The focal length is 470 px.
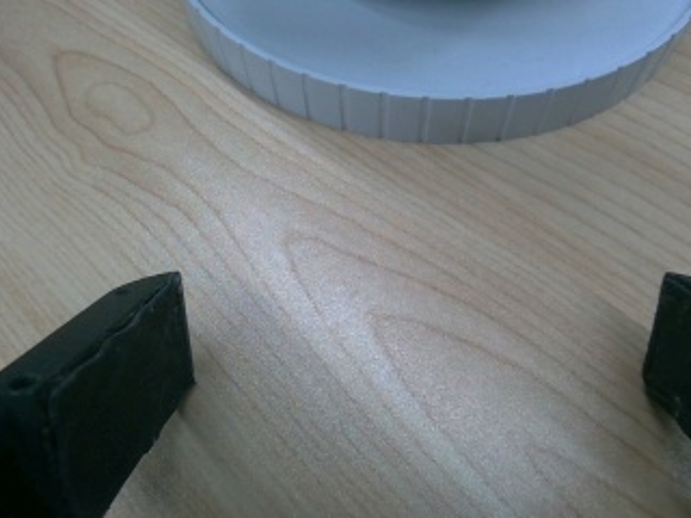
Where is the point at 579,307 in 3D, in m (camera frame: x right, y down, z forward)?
(0.051, 0.010, 0.098)

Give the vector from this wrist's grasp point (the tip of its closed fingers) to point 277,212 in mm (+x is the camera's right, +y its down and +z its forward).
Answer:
(-32, -20, 2)

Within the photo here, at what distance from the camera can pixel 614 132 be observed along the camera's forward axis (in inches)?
4.67

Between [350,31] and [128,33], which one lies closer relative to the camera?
[350,31]

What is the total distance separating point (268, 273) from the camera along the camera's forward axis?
0.349ft

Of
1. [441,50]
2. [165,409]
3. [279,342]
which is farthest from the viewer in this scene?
[441,50]

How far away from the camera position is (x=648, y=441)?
0.278 ft

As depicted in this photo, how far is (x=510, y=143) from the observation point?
0.119 m

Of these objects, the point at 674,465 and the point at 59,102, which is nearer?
the point at 674,465

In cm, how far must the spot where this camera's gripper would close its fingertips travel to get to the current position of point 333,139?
4.5

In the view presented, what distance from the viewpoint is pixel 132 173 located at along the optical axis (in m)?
0.121

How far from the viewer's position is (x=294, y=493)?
0.280 feet

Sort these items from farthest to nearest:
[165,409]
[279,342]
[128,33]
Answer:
[128,33]
[279,342]
[165,409]

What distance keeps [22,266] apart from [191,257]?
39 millimetres

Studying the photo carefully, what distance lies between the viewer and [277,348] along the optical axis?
0.322 feet

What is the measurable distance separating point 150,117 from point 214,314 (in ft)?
0.205

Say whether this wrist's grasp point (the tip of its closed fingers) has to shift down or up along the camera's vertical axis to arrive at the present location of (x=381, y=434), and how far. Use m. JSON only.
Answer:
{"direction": "down", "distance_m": 0.025}

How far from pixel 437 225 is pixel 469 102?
0.030m

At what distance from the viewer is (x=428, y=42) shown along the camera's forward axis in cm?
12.1

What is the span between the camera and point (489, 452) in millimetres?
86

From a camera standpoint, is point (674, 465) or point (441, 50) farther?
point (441, 50)

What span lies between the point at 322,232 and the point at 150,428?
0.055 m

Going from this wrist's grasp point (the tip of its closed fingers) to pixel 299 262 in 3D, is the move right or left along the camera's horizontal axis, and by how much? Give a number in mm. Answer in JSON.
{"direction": "left", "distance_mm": 26}

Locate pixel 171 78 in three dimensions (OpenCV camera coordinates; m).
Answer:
(-0.049, -0.051, 0.136)

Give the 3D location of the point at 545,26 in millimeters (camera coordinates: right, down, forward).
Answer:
(53, -62, 121)

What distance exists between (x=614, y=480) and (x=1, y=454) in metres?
0.094

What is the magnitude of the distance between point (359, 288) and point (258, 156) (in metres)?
0.045
